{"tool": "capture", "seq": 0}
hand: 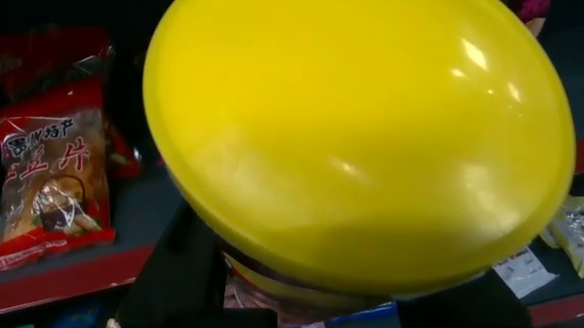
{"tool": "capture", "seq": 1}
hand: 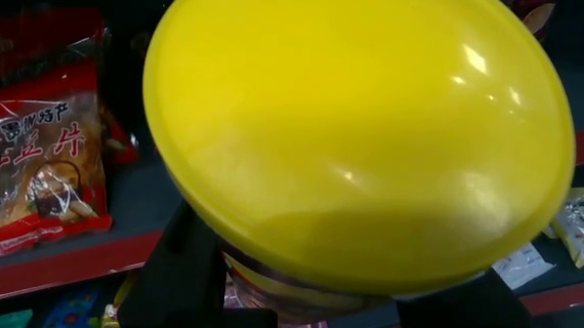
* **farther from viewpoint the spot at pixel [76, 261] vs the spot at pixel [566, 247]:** The spot at pixel [566, 247]
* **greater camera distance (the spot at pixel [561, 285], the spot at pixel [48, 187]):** The spot at pixel [561, 285]
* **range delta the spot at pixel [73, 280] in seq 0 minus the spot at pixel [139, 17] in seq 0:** -13.8 cm
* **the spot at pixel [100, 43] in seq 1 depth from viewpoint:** 52.4 cm
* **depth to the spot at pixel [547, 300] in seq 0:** 66.3 cm
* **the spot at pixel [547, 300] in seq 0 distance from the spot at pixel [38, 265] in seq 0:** 87.5 cm
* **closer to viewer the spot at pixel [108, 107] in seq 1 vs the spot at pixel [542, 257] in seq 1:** The spot at pixel [108, 107] in seq 1
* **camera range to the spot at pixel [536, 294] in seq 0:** 66.9 cm
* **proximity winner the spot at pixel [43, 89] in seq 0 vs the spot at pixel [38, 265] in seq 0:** The spot at pixel [38, 265] in seq 0
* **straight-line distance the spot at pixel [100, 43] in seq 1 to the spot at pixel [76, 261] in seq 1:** 34.6 cm
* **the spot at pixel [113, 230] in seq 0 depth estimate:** 41.6 cm
